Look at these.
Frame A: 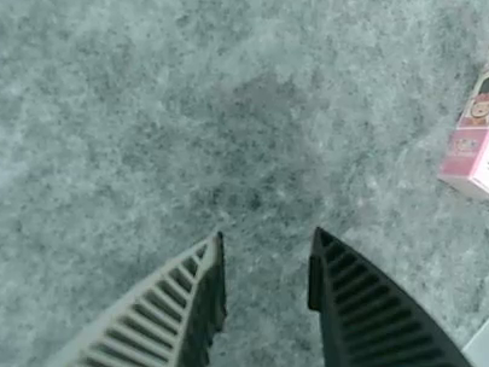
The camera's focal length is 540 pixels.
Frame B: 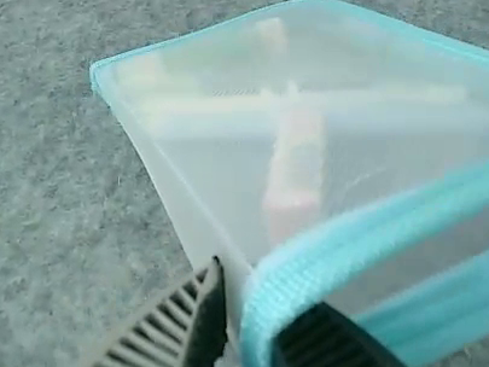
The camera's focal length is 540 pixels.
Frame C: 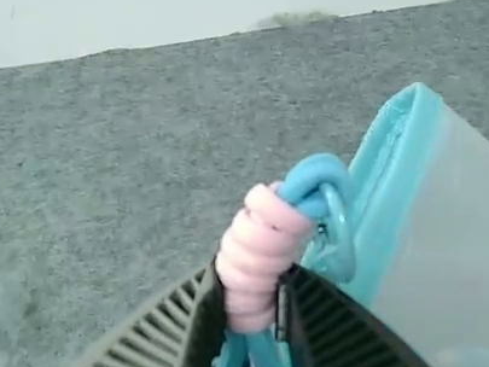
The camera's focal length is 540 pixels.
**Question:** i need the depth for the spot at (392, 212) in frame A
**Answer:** 19.2cm

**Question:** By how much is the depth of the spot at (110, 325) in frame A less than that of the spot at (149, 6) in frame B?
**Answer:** 19.4cm

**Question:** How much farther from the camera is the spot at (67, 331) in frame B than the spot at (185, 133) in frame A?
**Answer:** 6.1cm

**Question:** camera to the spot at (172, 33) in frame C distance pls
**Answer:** 44.3cm

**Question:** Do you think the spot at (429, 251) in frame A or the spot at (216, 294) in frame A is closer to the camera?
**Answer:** the spot at (216, 294) in frame A

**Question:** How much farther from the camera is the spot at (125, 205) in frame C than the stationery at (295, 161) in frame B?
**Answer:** 13.6cm

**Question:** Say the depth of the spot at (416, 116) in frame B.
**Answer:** 21.7cm

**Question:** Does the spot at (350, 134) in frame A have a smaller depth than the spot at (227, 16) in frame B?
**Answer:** yes

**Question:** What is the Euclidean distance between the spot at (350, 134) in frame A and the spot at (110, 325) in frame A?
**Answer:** 11.1cm

